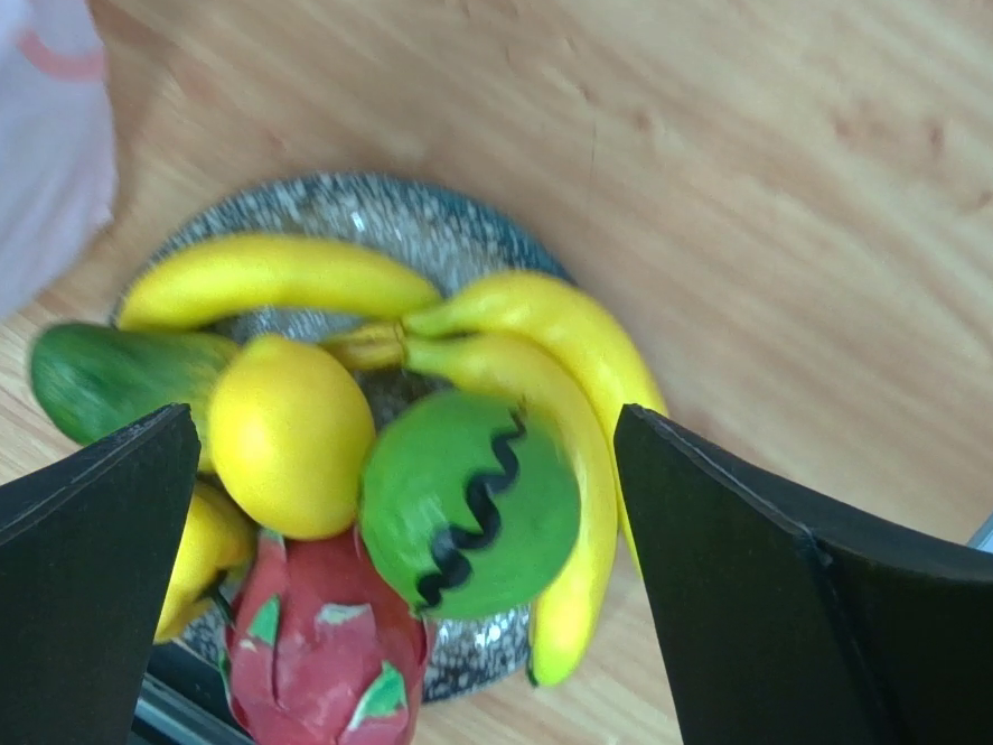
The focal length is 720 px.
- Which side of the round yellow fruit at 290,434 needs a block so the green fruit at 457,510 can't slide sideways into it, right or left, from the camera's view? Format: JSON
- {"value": "right"}
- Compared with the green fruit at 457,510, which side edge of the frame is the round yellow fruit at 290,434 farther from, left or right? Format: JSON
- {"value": "right"}
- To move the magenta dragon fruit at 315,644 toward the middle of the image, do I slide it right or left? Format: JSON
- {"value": "right"}
